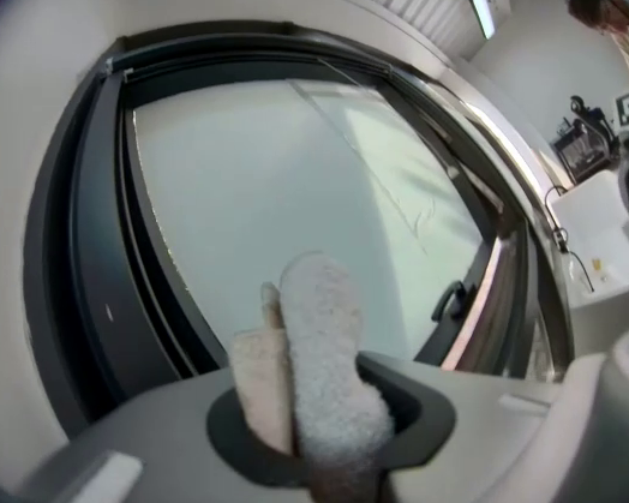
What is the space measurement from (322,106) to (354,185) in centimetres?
25.6

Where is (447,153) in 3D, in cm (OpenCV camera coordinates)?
(44.8, -34.4, 49.5)

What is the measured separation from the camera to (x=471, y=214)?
50.6cm

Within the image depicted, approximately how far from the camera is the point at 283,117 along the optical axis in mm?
320

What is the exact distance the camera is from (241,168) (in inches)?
9.65

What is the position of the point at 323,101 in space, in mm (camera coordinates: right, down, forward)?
(20, -390, 398)

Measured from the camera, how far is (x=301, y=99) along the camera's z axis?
371 mm

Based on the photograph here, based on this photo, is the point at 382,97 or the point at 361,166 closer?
the point at 361,166

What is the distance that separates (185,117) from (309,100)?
0.285 meters

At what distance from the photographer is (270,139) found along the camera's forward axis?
28.3cm

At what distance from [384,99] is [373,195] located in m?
0.557

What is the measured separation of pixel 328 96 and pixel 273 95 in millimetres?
167

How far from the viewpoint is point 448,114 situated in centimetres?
44.2

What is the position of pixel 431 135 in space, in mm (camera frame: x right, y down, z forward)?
(402, -413, 506)

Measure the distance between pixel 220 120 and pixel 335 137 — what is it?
22.5cm

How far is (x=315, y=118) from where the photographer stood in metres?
0.352

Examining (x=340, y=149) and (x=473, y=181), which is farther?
(x=473, y=181)

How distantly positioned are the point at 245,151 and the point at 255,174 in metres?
0.050

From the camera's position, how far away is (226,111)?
11.01 inches

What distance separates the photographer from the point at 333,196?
28.9 cm
